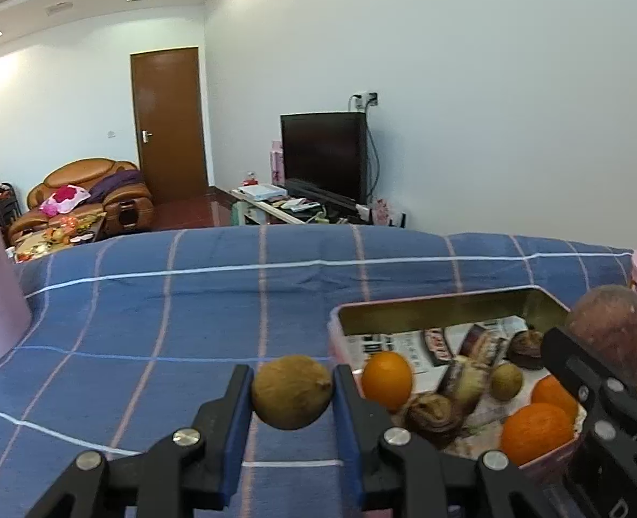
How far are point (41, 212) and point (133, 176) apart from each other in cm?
108.4

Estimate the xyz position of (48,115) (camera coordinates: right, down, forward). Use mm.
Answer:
(-3172, -1874, 2707)

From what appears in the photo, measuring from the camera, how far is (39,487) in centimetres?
10.7

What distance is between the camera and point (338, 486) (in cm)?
14.4

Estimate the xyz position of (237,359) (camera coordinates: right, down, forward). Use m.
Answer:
(-0.062, 0.077, 0.240)

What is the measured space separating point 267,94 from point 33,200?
9.252ft

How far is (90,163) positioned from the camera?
3.030 meters

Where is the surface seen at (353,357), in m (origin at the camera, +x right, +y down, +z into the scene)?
(0.026, 0.072, 0.234)

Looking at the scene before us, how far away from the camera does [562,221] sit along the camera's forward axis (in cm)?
88.1

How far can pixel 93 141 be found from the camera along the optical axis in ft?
10.412

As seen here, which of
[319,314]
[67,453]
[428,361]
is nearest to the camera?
[67,453]

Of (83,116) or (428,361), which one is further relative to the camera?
(83,116)

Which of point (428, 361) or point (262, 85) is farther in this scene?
point (262, 85)

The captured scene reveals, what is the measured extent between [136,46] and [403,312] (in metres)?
4.594

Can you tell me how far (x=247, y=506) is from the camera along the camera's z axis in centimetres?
13.1

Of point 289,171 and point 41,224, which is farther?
point 41,224

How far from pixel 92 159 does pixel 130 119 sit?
28.01 inches

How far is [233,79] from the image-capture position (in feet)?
9.726

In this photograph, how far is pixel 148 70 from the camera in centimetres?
328.3

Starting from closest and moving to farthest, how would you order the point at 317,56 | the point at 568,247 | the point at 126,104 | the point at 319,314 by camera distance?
the point at 319,314
the point at 568,247
the point at 317,56
the point at 126,104

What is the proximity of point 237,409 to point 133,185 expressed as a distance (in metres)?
3.527

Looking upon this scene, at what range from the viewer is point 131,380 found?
0.211 metres

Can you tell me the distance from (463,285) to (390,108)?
1389 millimetres
